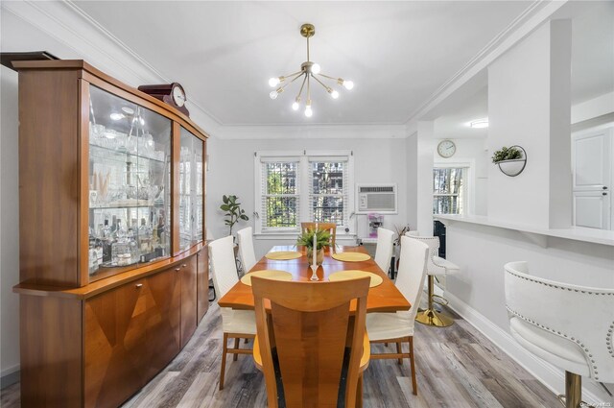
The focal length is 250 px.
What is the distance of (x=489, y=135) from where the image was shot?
2.31m

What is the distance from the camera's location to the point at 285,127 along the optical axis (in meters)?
4.47

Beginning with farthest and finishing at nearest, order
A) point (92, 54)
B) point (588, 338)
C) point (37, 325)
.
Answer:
point (92, 54) → point (37, 325) → point (588, 338)

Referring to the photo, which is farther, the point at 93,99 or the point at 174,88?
the point at 174,88

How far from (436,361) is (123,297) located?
7.69ft

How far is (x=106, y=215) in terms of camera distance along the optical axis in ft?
5.55

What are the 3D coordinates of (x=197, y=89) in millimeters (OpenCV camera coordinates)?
(-1342, -1395, 3025)

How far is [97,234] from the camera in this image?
1.61 m

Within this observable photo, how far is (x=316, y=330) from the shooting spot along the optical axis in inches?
37.7

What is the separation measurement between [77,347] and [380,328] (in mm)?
1747

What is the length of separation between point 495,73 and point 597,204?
268cm

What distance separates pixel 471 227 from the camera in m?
2.60

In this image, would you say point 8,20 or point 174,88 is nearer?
point 8,20

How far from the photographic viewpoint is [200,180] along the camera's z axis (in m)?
2.90

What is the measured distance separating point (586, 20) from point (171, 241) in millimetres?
3741

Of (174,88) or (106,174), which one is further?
(174,88)

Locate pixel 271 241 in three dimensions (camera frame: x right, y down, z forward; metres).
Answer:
(-0.64, 0.69, 4.55)

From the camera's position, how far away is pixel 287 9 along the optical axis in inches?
68.0

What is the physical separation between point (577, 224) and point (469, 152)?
7.47 feet

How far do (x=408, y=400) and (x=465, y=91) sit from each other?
306 cm

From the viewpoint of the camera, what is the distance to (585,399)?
152cm

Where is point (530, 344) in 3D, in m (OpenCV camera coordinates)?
(1.04, 0.65, 1.16)

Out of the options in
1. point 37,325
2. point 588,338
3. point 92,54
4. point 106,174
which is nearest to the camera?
point 588,338
